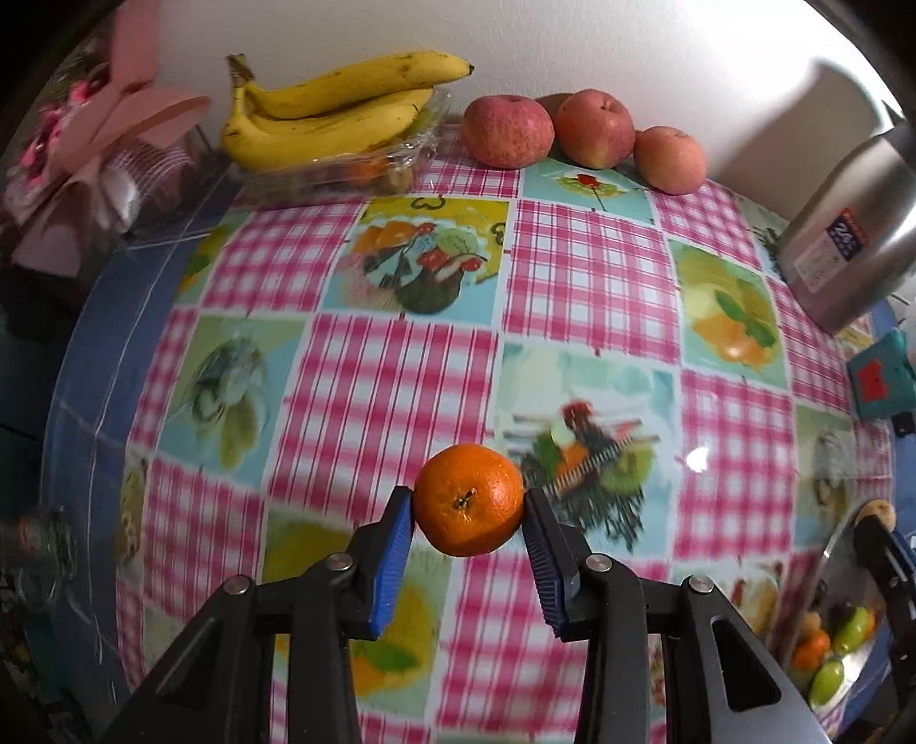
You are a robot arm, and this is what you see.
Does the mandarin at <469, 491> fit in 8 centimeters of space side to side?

Yes

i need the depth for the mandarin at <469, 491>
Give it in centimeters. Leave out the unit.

10.1

